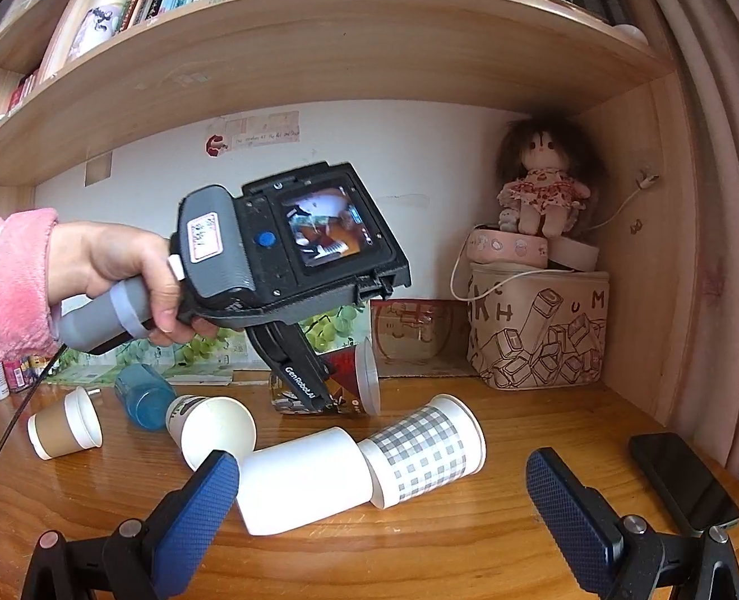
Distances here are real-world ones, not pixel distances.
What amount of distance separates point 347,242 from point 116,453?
12.94 inches

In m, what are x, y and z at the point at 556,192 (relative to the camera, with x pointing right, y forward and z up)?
(0.251, 0.410, 0.157)

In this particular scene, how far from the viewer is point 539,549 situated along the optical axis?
16.2 centimetres

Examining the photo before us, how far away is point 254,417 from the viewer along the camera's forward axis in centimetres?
37.0

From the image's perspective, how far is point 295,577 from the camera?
0.154 m

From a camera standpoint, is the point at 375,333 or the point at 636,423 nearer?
the point at 636,423

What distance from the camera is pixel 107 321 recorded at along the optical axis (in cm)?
16.4

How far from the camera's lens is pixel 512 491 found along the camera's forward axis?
0.747ft

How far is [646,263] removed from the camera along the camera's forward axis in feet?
1.112

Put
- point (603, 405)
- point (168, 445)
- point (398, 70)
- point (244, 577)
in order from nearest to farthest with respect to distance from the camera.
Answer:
point (244, 577) < point (168, 445) < point (603, 405) < point (398, 70)

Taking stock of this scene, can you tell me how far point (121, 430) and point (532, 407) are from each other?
50.5 centimetres

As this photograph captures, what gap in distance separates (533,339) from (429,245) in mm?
221

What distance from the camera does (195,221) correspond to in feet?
0.575

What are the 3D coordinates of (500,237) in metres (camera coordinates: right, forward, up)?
(0.174, 0.437, 0.087)

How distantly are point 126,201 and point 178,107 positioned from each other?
0.710 feet

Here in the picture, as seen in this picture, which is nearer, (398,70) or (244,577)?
(244,577)

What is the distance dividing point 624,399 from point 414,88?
0.543 metres

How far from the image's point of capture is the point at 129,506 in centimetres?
19.6

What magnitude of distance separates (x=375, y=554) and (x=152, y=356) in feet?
1.866

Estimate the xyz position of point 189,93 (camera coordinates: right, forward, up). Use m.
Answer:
(-0.259, 0.388, 0.311)

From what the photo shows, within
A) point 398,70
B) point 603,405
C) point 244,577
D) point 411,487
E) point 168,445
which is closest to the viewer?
point 244,577

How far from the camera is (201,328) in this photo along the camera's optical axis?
0.185 meters

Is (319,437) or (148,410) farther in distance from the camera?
(148,410)
